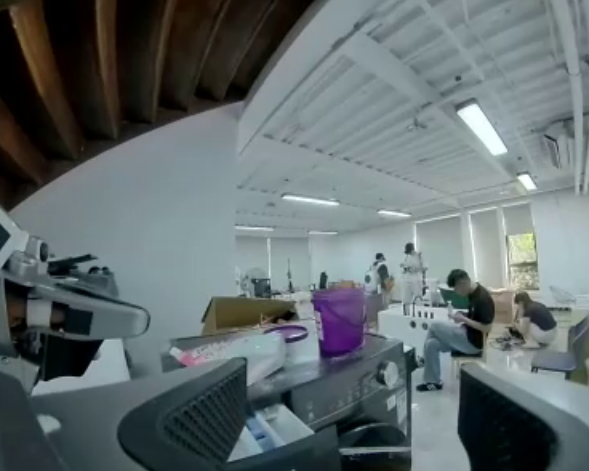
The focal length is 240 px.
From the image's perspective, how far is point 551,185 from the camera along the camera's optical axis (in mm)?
2731

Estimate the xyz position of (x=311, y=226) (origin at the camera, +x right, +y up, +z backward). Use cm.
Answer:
(32.6, 17.8, -483.5)

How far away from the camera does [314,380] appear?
453mm

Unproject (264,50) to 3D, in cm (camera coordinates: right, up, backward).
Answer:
(-25.5, 125.5, -147.4)

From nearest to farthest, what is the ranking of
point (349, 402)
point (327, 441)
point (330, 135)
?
point (327, 441) < point (349, 402) < point (330, 135)

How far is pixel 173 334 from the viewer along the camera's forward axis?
1621 mm

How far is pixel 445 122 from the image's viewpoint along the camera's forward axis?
186.4 cm

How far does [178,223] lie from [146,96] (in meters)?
0.840

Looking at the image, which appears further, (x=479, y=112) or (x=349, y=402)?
(x=479, y=112)

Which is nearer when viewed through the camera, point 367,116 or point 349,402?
point 349,402

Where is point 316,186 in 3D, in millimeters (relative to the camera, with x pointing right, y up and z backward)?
(375, 891, -4376)

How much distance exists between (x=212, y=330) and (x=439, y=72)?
2.380m

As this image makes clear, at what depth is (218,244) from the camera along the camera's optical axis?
1878 millimetres

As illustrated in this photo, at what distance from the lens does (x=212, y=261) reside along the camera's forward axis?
1.833 metres

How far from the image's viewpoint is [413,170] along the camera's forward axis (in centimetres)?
356.0

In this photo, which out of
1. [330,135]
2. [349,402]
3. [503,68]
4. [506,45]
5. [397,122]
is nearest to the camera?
[349,402]

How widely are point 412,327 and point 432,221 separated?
8.260 ft

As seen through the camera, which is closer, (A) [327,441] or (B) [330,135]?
(A) [327,441]

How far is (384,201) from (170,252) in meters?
4.069

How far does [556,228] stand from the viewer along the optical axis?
8.662 feet

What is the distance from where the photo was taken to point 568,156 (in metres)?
1.831

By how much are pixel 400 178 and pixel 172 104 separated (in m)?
3.531

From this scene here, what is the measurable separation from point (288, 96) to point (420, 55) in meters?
1.032
